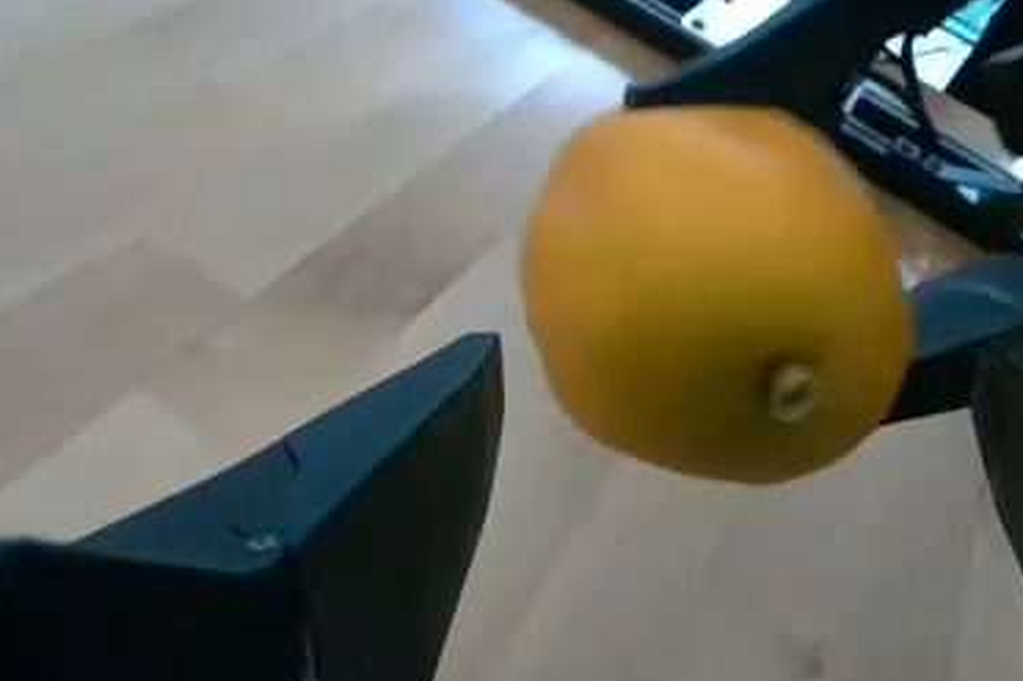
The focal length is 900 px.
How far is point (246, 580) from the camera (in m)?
0.056
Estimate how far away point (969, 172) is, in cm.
54.6
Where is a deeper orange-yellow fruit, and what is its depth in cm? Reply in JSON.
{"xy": [721, 323], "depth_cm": 11.6}
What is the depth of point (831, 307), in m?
0.118
